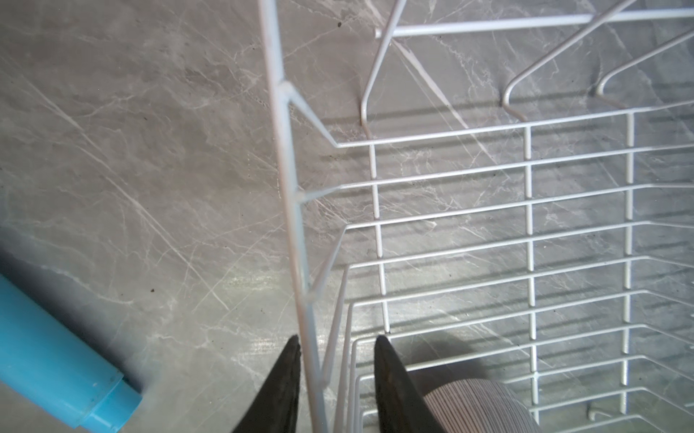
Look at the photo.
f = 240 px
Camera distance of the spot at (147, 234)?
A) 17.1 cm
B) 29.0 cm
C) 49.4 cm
A) 17.1 cm
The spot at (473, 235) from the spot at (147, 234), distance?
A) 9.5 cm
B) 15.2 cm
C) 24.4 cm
C) 24.4 cm
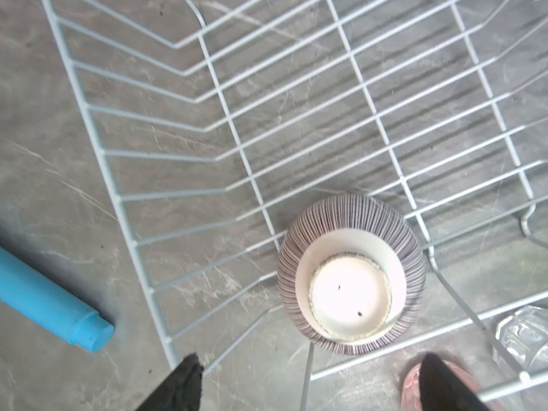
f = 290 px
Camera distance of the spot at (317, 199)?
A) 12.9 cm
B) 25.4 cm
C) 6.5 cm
B) 25.4 cm
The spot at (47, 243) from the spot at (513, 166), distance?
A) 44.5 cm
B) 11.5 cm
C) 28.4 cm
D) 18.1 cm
A) 44.5 cm
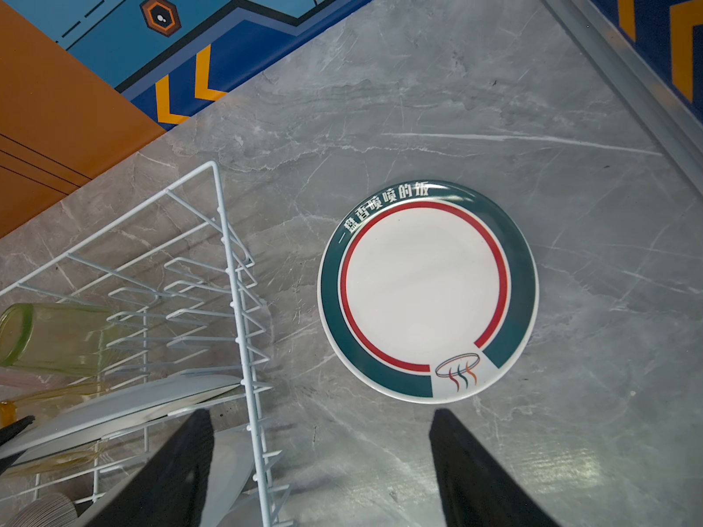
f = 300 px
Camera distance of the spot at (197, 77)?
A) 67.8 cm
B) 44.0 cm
B) 44.0 cm
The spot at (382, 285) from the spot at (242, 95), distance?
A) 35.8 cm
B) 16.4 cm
A) 35.8 cm
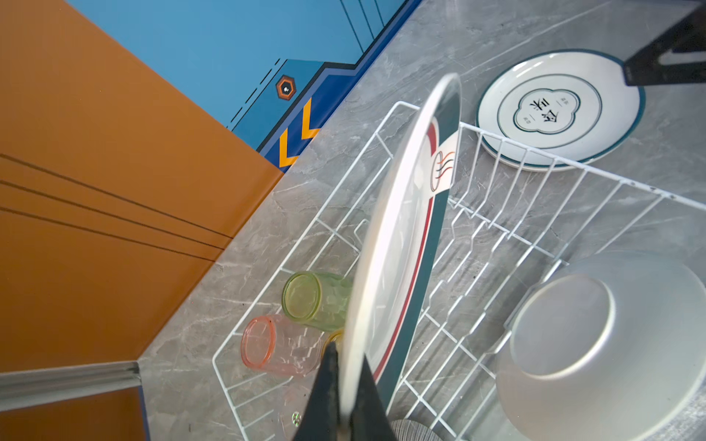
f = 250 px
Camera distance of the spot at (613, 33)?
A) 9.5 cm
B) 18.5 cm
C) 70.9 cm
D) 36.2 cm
D) 36.2 cm
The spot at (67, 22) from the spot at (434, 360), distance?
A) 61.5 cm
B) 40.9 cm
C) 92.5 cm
A) 61.5 cm
